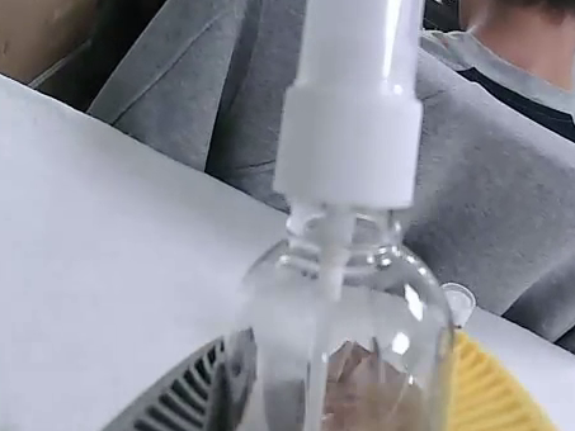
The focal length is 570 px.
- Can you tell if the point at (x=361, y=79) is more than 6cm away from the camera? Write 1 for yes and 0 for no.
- 1
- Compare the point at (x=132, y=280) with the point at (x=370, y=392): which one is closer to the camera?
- The point at (x=370, y=392) is closer.
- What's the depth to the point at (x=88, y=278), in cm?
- I'd estimate 35.6cm.
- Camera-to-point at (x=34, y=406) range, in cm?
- I'd say 28.8cm.
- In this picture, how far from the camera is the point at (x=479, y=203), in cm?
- Roughly 43.0cm from the viewpoint.
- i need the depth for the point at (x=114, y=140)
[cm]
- 46.3cm.
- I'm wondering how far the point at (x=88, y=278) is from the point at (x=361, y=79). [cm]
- Around 31.0cm.
